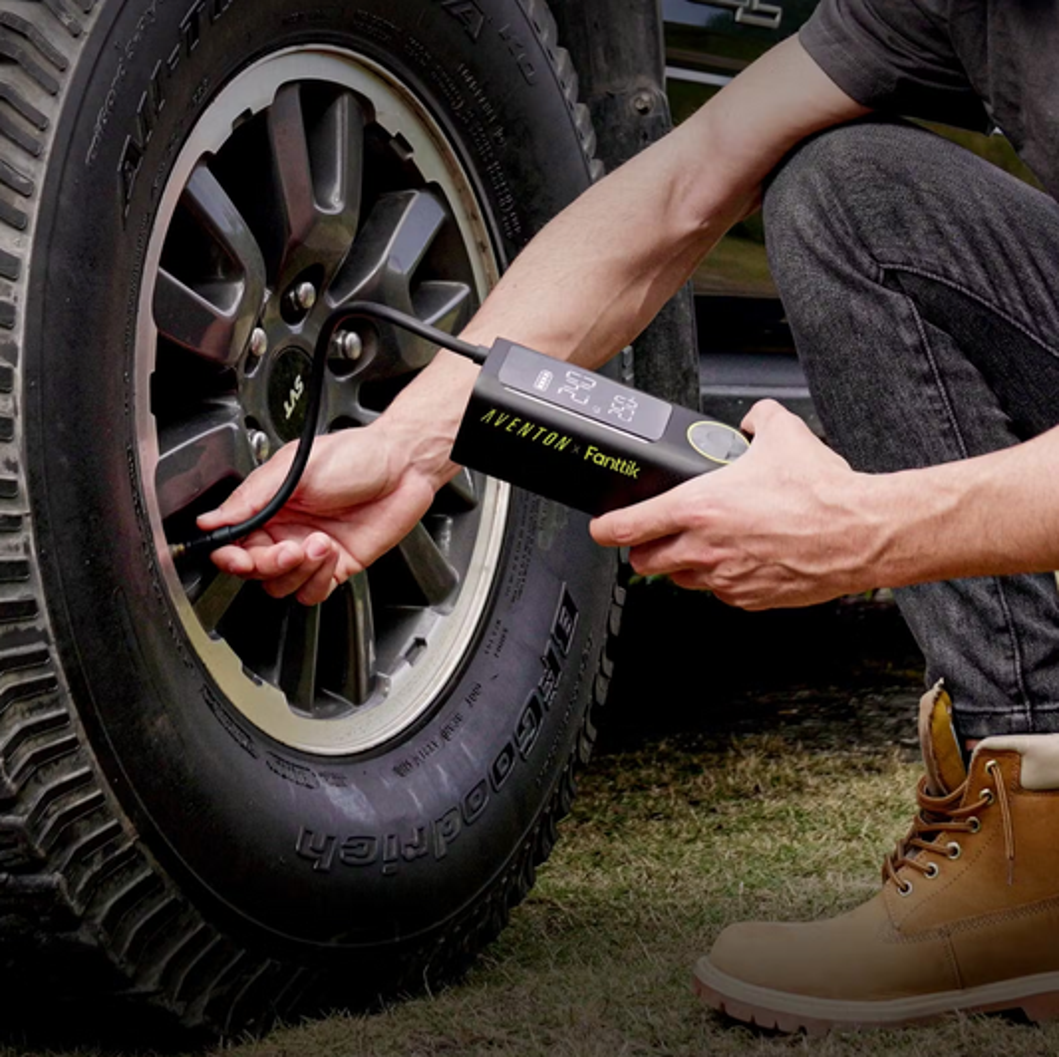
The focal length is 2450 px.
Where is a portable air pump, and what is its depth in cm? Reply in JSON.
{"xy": [541, 434], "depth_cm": 138.2}
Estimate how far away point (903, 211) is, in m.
1.52
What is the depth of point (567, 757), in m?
1.74
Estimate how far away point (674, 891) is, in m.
1.77
